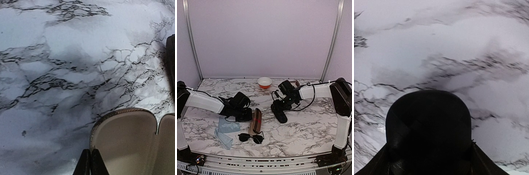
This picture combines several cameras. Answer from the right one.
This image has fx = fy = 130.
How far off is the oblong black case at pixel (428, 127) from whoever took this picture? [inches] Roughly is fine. I'd estimate 3 inches.
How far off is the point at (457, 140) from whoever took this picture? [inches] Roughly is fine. Around 3 inches.
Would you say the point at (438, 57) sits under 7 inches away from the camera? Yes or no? yes
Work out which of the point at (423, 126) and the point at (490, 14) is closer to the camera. The point at (423, 126), by the look of it.
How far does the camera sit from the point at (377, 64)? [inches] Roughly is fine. Around 5 inches.
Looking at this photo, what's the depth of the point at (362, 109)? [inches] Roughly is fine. Depth: 5 inches.
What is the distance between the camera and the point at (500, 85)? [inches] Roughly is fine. The camera is 4 inches from the point at (500, 85).
